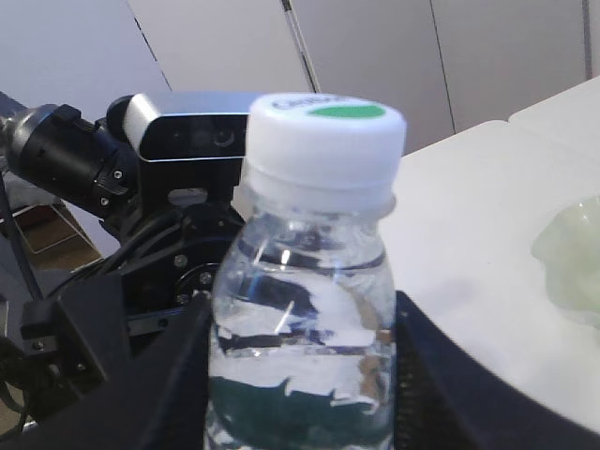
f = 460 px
is the spot at pixel (228, 397) nearer to camera compared to the spot at pixel (462, 243) Answer: Yep.
is the spot at pixel (280, 385) nearer to camera compared to the spot at pixel (367, 71) Answer: Yep.
is the spot at pixel (463, 363) nearer to camera compared to the spot at pixel (503, 154) Answer: Yep.
The spot at pixel (28, 18) is how far from the camera? Reply in plain English. Answer: Roughly 44.0 inches.
The spot at pixel (462, 243) and the spot at pixel (367, 71): distance? Reply in plain English. Answer: Roughly 32.9 inches.
Please compute the straight-line distance between the spot at pixel (28, 18) and the spot at pixel (463, 363). Reply in plain English. Answer: Roughly 52.6 inches.
